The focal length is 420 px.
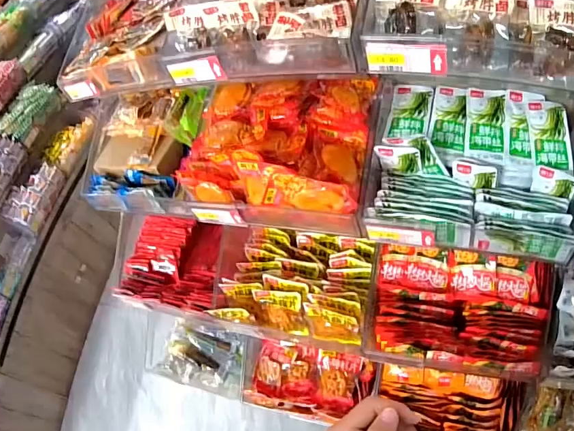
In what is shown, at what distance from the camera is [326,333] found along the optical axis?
0.725 m

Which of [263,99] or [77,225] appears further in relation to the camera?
[77,225]

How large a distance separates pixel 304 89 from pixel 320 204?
19.6 cm

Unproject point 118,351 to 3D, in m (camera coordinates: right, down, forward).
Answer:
(-0.895, 0.652, 1.953)

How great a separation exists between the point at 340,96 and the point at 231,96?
0.192 m

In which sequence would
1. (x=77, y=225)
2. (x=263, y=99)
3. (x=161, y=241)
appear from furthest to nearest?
(x=77, y=225) → (x=161, y=241) → (x=263, y=99)

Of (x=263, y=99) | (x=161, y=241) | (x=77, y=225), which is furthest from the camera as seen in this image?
(x=77, y=225)

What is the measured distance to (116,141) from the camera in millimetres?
839

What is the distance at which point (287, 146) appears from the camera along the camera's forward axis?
616mm

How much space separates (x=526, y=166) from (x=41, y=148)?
83.03 inches

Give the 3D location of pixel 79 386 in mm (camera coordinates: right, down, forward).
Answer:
(-1174, 849, 1943)

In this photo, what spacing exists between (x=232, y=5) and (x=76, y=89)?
1.328 ft

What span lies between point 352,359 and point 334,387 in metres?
0.069

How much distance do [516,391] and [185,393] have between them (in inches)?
56.30

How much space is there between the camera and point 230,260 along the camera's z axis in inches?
32.76

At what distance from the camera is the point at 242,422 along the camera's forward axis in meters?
1.517

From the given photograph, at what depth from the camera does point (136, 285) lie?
906 millimetres

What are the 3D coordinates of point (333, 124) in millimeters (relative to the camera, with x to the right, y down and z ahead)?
(68, -139, 629)

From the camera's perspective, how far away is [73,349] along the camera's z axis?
200.4 centimetres

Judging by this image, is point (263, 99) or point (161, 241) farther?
point (161, 241)

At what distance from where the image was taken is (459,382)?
70.7 centimetres

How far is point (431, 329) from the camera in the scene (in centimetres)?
64.5
